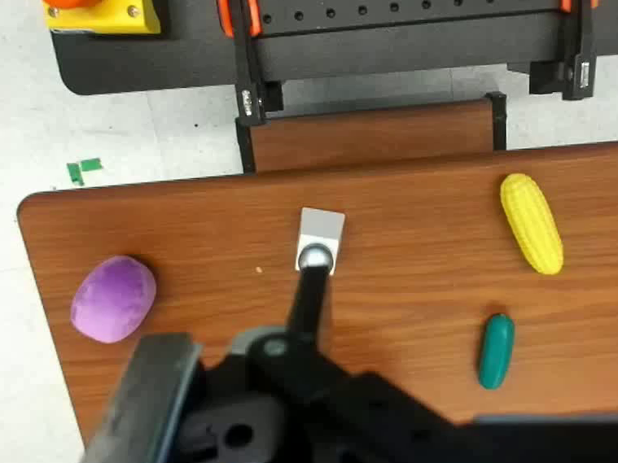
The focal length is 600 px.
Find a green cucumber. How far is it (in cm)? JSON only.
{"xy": [497, 352], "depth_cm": 51.9}
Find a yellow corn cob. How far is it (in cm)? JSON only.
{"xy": [532, 223], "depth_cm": 45.4}
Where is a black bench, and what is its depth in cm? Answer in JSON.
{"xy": [396, 54], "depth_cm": 48.0}
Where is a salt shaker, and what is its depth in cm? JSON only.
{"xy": [319, 233], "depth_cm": 45.0}
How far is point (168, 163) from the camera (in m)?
1.215
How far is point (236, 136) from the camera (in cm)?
119.2
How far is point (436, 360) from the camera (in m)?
0.543
